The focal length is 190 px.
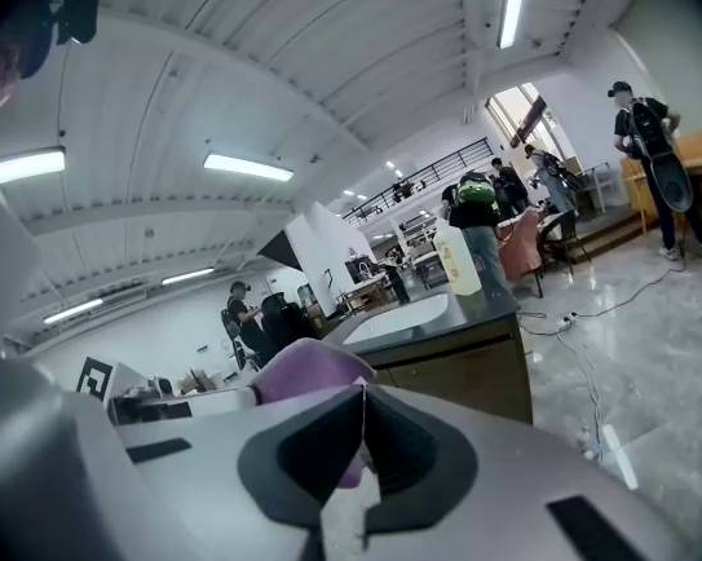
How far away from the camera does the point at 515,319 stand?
0.387m

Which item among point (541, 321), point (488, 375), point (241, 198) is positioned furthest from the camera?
point (241, 198)

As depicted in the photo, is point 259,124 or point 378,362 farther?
point 259,124

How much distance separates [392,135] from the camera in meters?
2.833

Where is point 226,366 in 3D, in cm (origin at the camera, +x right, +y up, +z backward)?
(-344.8, -231.4, -463.5)

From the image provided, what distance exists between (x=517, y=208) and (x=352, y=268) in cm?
335.8

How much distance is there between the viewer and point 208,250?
4.033 meters

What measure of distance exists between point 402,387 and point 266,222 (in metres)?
4.789

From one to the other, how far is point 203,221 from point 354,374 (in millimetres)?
4022

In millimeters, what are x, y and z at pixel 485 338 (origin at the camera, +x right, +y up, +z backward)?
(349, -148, -430)

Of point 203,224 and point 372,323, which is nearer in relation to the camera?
point 372,323

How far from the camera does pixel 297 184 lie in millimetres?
3516

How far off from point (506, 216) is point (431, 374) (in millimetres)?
3470

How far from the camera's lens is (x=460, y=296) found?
2.078 ft

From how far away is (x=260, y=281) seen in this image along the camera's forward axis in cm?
547.0

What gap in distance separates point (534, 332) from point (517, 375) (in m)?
1.318

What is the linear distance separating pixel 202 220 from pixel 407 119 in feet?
12.682

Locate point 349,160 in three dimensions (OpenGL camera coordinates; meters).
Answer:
(-0.045, 2.156, -3.238)

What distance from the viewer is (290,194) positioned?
12.355 feet

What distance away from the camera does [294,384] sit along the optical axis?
0.524ft

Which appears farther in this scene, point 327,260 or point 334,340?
point 327,260

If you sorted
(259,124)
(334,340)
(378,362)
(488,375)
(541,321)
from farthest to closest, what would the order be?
1. (259,124)
2. (541,321)
3. (334,340)
4. (378,362)
5. (488,375)

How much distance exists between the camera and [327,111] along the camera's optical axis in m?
2.005
